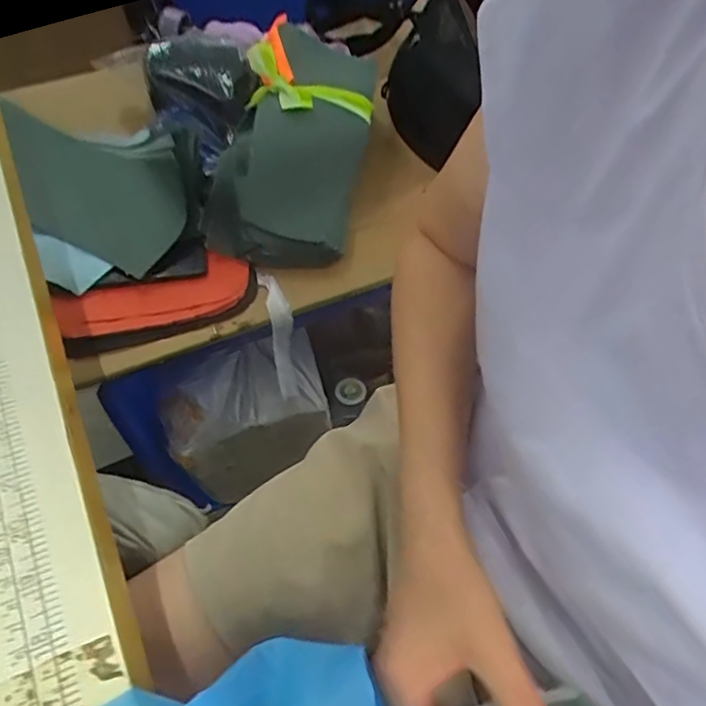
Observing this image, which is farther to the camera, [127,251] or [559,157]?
[127,251]

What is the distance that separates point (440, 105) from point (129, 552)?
688 millimetres

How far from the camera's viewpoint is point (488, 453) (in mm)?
367

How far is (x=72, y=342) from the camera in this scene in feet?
1.85

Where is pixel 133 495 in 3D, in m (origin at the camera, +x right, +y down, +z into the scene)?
(-0.176, 0.114, 0.488)

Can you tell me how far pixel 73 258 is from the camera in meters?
0.61

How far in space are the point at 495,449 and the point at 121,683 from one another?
0.22 meters

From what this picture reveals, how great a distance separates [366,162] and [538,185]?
530mm

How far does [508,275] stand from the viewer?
304 mm

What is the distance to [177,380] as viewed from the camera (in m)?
0.78

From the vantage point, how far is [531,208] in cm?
28.6

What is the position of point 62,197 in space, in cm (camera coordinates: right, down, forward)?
(-37.0, -19.8, 77.4)

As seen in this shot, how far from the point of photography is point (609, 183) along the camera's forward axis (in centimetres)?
24.8

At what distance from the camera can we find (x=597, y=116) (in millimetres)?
254

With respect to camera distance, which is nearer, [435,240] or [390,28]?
[435,240]

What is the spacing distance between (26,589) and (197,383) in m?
0.53

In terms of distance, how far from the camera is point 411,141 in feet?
2.75

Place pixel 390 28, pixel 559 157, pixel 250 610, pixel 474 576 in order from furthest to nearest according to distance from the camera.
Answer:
pixel 390 28 > pixel 250 610 > pixel 474 576 > pixel 559 157

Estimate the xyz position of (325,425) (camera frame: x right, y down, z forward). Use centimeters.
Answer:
(-4.0, 10.4, 87.5)

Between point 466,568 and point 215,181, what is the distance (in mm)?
471

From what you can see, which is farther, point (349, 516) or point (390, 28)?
point (390, 28)

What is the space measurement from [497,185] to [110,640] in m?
0.27

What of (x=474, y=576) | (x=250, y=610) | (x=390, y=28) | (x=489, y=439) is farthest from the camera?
(x=390, y=28)
